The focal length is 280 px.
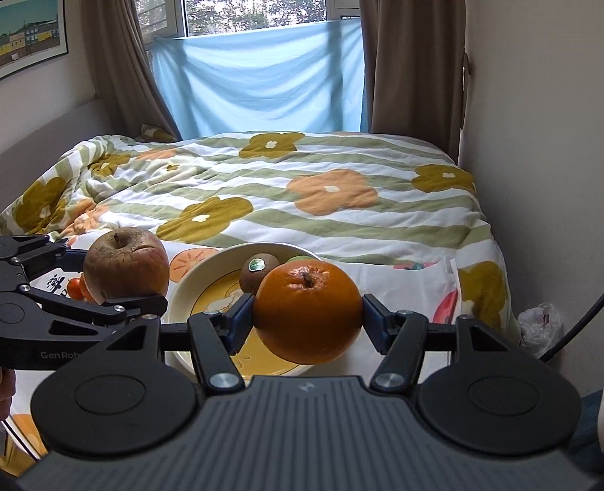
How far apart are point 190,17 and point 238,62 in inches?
18.74

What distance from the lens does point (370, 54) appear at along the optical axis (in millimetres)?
1179

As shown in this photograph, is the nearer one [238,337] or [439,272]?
[238,337]

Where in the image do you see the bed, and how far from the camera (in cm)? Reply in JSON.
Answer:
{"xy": [302, 196], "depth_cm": 86.3}

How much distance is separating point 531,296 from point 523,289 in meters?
0.054

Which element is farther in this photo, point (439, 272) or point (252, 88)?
point (252, 88)

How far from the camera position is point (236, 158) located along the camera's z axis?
116.1cm

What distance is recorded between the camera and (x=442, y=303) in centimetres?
29.2

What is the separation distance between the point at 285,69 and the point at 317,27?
12.16 inches

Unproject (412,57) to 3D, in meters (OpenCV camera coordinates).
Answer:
(0.509, -0.828, 1.073)

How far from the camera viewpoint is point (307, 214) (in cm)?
79.0

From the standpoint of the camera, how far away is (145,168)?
1.123 meters

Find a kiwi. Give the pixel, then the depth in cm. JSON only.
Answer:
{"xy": [257, 270], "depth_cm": 31.8}

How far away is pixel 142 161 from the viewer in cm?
116.3

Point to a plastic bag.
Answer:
(540, 325)

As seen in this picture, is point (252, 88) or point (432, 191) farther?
point (252, 88)

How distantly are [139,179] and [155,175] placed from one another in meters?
0.091

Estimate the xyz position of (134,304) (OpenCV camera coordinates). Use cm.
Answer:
(-10.8, 4.6, 15.0)

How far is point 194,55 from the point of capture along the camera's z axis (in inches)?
53.45

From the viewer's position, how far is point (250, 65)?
1383 millimetres
